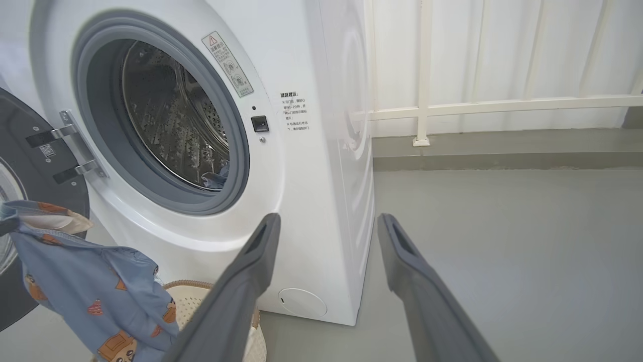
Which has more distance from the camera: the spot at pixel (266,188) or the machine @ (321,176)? spot at pixel (266,188)
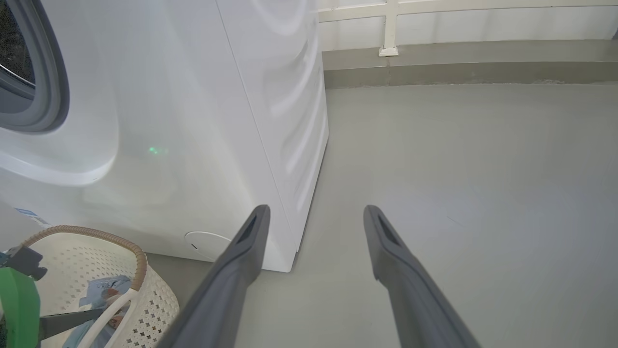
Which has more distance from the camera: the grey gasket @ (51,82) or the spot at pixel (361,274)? spot at pixel (361,274)
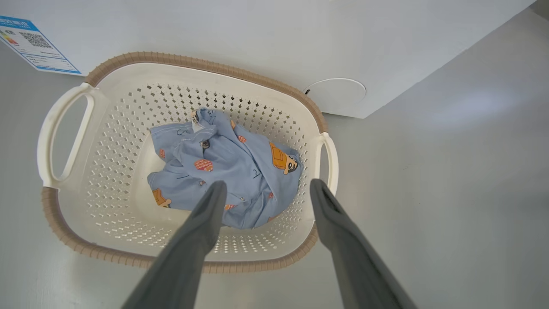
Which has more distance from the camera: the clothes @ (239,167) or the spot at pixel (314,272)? spot at pixel (314,272)
